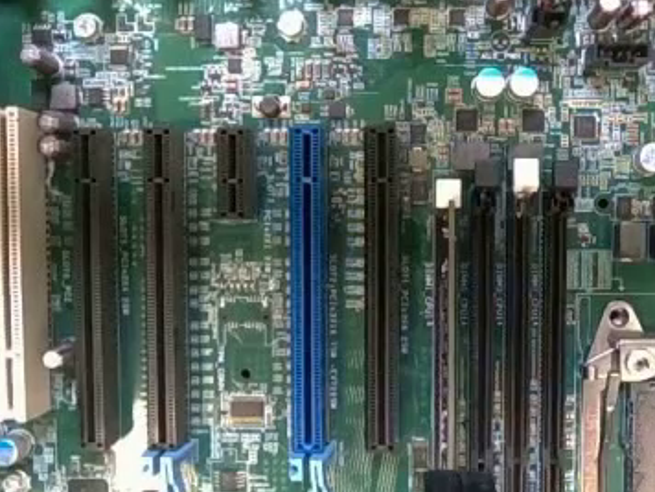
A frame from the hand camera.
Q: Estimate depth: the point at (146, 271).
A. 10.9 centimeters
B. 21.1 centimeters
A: B. 21.1 centimeters
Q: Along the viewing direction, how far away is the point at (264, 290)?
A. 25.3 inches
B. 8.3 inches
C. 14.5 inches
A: B. 8.3 inches
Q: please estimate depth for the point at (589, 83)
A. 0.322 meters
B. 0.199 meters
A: B. 0.199 meters
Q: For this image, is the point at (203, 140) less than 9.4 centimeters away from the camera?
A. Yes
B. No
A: B. No
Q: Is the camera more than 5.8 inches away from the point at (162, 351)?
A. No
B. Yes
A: B. Yes
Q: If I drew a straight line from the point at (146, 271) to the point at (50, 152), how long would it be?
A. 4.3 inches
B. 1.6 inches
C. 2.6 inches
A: B. 1.6 inches
